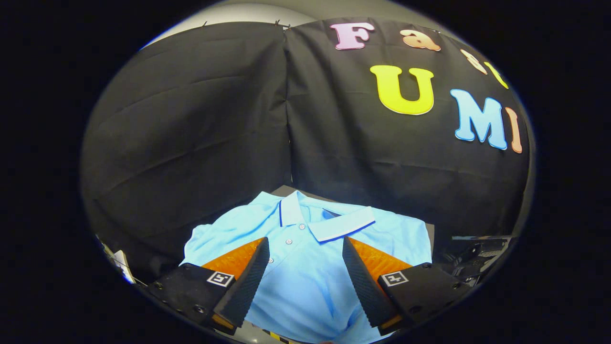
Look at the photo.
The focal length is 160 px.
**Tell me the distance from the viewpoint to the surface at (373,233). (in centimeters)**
The z-distance from the camera to the surface at (373,233) is 22.1 centimetres.

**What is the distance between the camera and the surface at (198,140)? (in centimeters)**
The distance between the lens and the surface at (198,140) is 51.5 centimetres.

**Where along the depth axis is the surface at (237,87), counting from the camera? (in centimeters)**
The estimated depth of the surface at (237,87) from the camera is 55.5 centimetres.

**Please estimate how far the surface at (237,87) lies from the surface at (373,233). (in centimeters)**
As the crow flies, the surface at (237,87) to the surface at (373,233) is 81.1 centimetres.

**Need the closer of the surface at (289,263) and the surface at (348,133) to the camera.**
Measured from the camera, the closer of the surface at (289,263) and the surface at (348,133) is the surface at (289,263).

